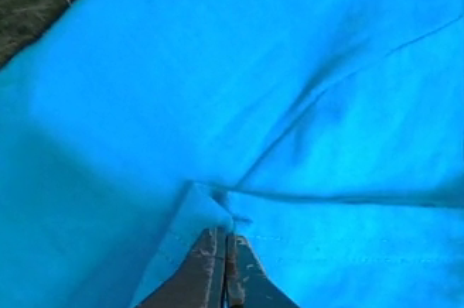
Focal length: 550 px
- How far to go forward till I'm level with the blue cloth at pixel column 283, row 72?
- 0.049 m or so.
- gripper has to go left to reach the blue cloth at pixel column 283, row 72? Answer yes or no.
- No
